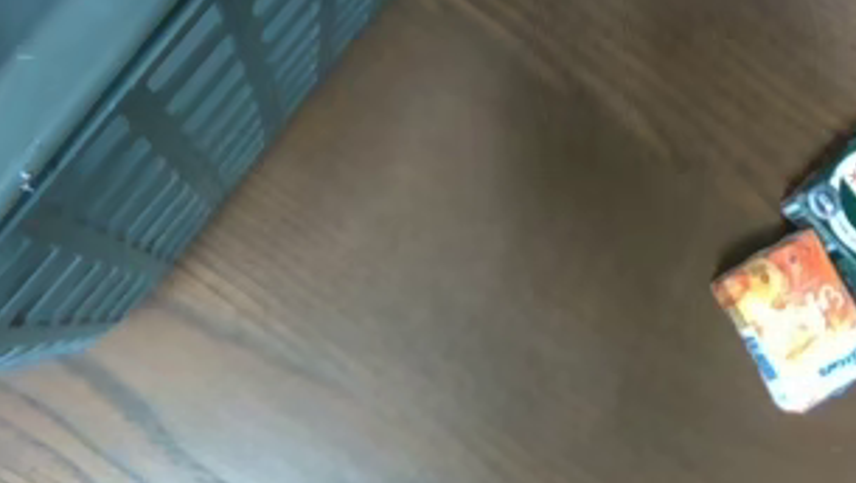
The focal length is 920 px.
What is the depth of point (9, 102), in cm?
17.5
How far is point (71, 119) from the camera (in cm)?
17.7
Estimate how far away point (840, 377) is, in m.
0.432
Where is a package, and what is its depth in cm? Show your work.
Position in the image: (787, 301)
Edge pixels: (759, 253), (838, 392)
Size in the image = √((838 − 759)² + (392 − 253)²) = 160 px
Real size ≈ 7.6 cm
Depth = focal length × real size / size in the image = 920 × 7.6 / 160 = 43.7 cm
